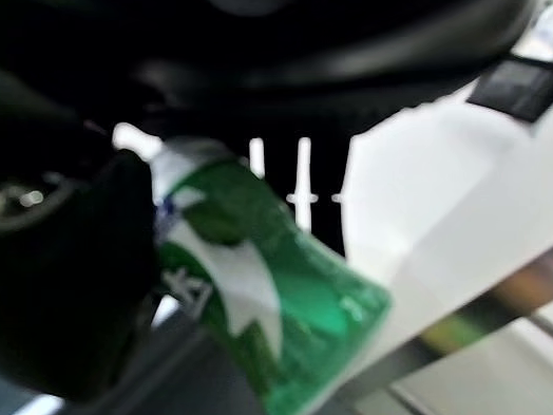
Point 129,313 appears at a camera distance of 6.9 centimetres.
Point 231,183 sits 8.4 centimetres from the camera.
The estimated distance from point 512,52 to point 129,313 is 9.4 centimetres.
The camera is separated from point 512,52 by 6.1 centimetres.
